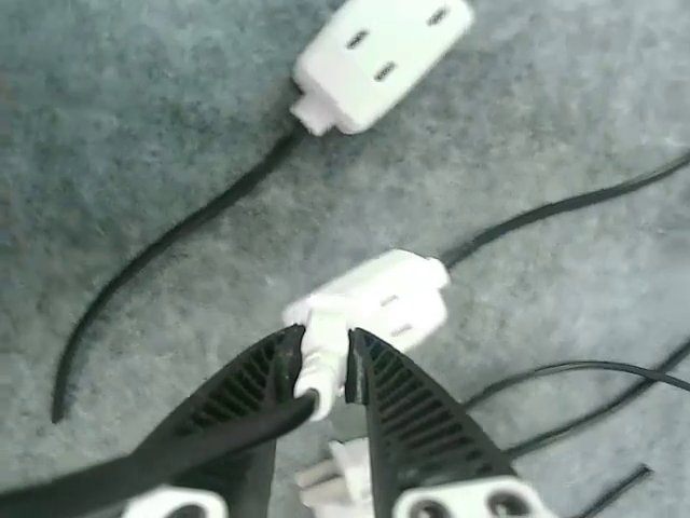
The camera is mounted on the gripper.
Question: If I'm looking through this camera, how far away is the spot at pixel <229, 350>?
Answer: Roughly 0.171 m.

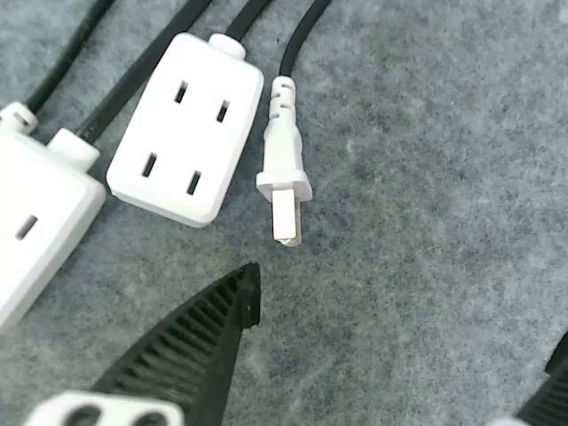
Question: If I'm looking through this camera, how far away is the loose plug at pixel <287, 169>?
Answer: Roughly 0.114 m.

